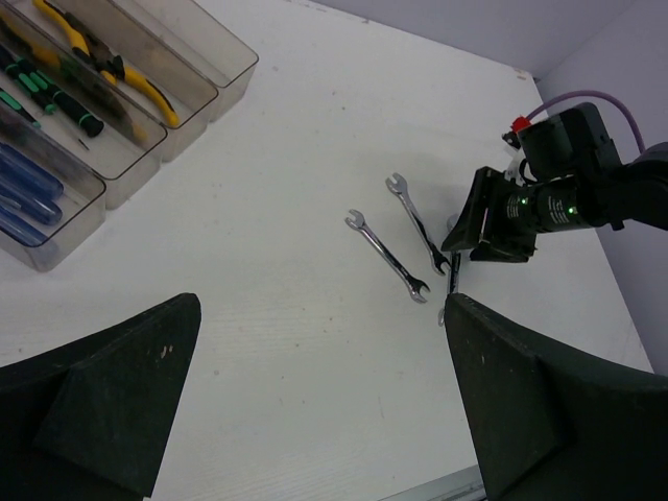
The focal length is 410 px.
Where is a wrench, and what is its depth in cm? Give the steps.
Location: (356, 221)
Edges: (353, 218), (419, 292)
Size in pixels = √((419 - 353)² + (292 - 218)²) = 99 px
Physical size ≈ 12.5 cm
Depth = focal length × physical size / size in pixels = 410 × 12.5 / 99 = 51.8 cm
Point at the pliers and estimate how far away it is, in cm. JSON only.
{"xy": [89, 47], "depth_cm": 42.3}
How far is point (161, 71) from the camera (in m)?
0.44
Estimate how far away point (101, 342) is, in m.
0.10
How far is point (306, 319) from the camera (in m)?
0.44
